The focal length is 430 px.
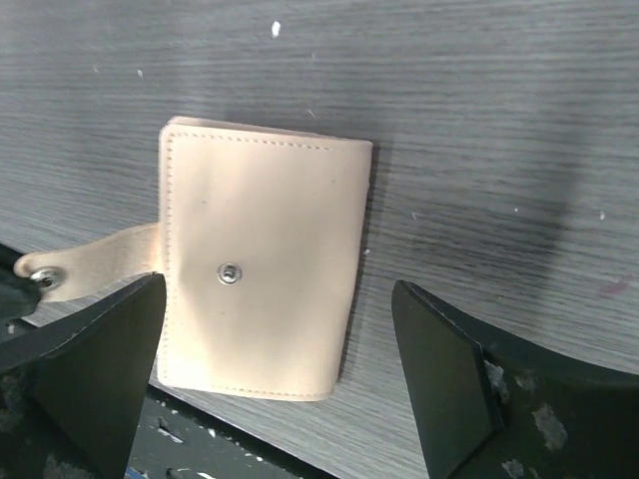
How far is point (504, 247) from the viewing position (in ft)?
0.495

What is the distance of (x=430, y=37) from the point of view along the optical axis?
15.0 cm

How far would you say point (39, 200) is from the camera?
0.265m

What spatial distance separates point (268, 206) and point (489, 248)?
0.256 feet

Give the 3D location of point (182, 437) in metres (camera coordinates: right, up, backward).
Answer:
(-0.079, -0.114, -0.241)

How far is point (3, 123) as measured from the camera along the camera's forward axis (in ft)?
0.885

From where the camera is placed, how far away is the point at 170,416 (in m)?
0.242

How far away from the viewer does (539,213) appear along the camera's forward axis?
14.5 centimetres

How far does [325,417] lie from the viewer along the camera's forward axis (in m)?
0.194

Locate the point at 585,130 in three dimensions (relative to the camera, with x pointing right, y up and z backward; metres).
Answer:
(0.079, 0.033, -0.136)

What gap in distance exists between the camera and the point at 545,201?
14.3cm

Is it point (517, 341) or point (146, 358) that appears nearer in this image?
point (517, 341)

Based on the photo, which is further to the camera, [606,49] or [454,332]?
[606,49]

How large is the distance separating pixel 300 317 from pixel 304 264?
0.021 metres

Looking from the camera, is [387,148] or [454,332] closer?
[454,332]

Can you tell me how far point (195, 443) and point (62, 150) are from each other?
189 millimetres

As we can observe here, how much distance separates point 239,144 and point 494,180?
8.7 cm

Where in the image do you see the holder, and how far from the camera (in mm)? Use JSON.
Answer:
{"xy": [262, 258], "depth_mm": 159}
